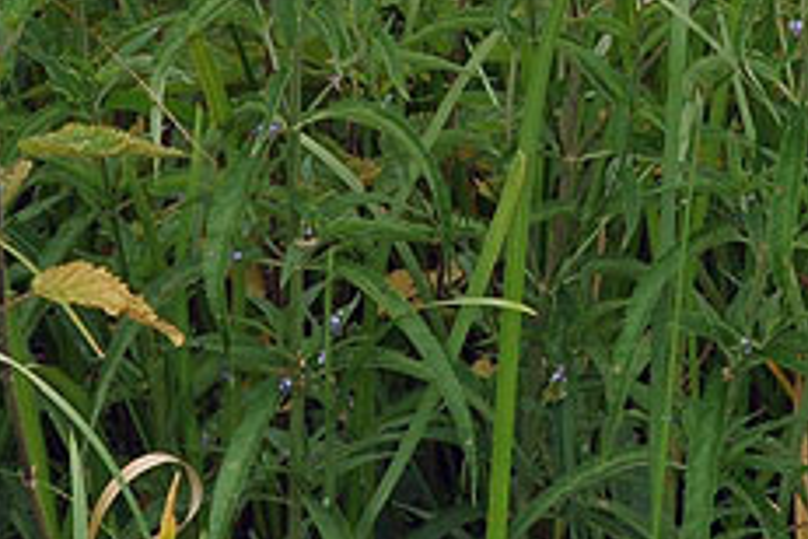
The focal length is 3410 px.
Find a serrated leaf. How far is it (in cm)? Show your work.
Location: (92, 141)
Edge pixels: (22, 141), (180, 152)
Span in pixels = √((180 − 22)² + (152 − 141)²) = 158 px
Physical span ≈ 6.8 cm
Distance = focal length × physical span ÷ span in pixels = 3410 × 6.8 ÷ 158 = 146.8 cm
